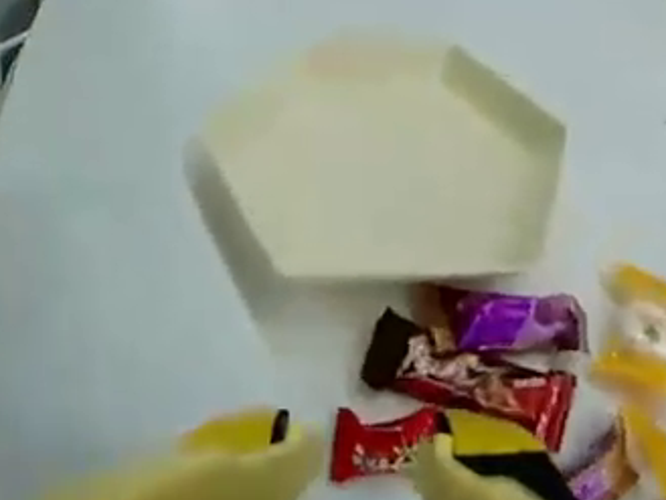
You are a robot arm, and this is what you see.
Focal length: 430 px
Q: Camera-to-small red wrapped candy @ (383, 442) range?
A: ~15 cm
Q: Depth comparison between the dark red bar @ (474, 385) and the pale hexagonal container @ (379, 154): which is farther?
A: The pale hexagonal container
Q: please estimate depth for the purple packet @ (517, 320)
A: ~17 cm
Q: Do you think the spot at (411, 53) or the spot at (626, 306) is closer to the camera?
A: The spot at (626, 306)
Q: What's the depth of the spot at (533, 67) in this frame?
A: ~33 cm
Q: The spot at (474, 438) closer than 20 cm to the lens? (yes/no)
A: Yes
